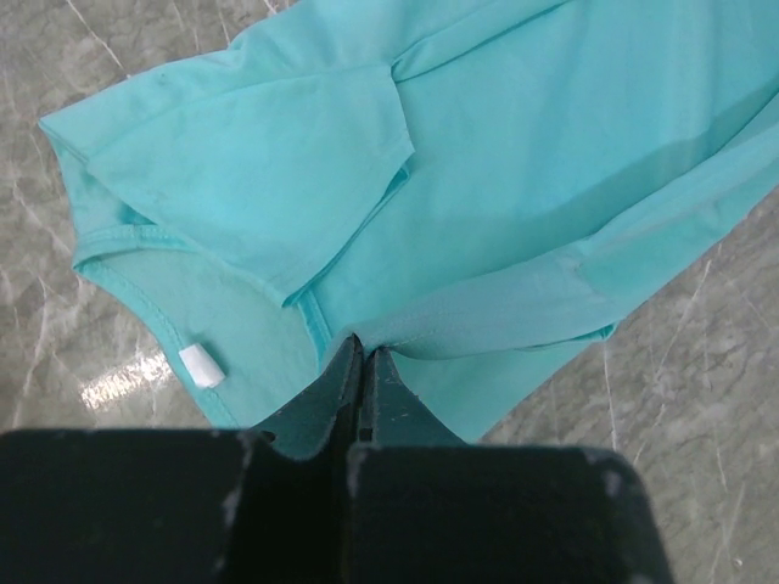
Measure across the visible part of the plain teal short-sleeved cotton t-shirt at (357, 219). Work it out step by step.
Actual size ≈ 42.4 cm
Endpoints: (73, 219), (739, 219)
Size in the image = 739 - 73 = 666 px
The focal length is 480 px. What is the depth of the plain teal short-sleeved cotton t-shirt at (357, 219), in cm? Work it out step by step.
Distance from the camera = focal length × actual size / size in the image = 480 × 42.4 / 666 = 30.6 cm
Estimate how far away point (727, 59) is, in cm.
33.9
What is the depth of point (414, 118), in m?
0.31
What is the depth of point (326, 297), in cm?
29.0
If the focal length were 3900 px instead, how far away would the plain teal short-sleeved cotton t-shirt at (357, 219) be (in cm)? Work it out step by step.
Distance from the camera = focal length × actual size / size in the image = 3900 × 42.4 / 666 = 248.3 cm
